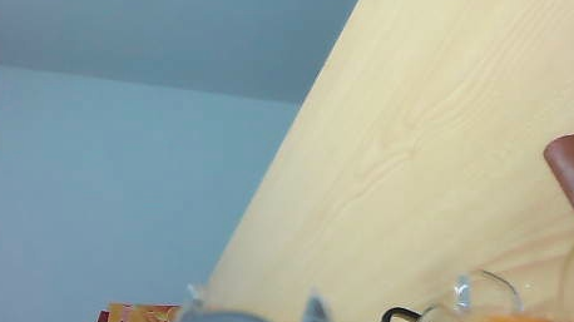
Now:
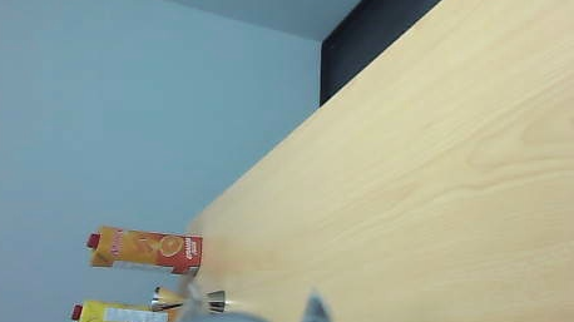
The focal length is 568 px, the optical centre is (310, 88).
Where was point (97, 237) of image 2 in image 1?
[106, 314]
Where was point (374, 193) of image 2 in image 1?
[306, 222]
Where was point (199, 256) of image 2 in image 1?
out of view
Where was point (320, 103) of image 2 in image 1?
hidden
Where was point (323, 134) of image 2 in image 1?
[277, 179]
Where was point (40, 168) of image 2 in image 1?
[67, 261]
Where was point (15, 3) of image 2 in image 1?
[36, 108]
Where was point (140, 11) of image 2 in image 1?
[152, 100]
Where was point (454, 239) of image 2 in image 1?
[350, 245]
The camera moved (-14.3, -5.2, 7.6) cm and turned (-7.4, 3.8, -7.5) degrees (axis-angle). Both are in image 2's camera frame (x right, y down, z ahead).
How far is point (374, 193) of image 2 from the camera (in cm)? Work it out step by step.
In image 1: (306, 222)
Lens distortion: small
Without the rotation = (306, 222) rotated by (7.4, -3.8, 7.5) degrees = (256, 143)
Parallax in x = 256 - 374 = -118 px
Pixels from centre = 256 - 310 = -54 px
Depth = (focal length * move right - pixels from centre * move ahead) / parallax = (568 * (-14.3) - (-54) * 7.6) / (-118) = (-8122.4 - (-410.4)) / (-118) = -7712 / (-118) = 65.4 cm
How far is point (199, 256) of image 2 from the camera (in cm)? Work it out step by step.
In image 1: out of view, so can't triangulate
Estimated depth ≈ 134.0 cm
